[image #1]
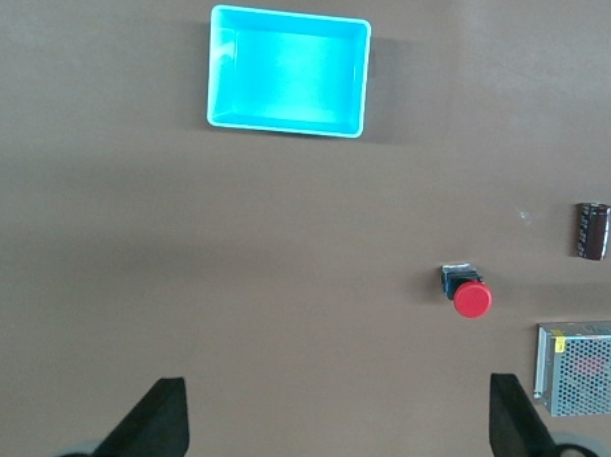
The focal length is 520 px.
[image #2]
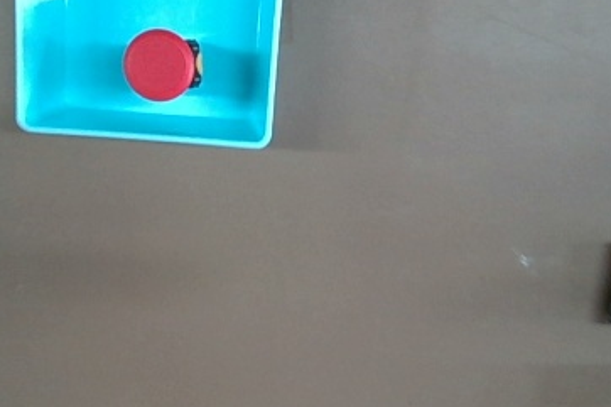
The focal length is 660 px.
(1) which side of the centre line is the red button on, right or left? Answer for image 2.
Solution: left
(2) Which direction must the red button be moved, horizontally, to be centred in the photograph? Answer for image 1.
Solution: left
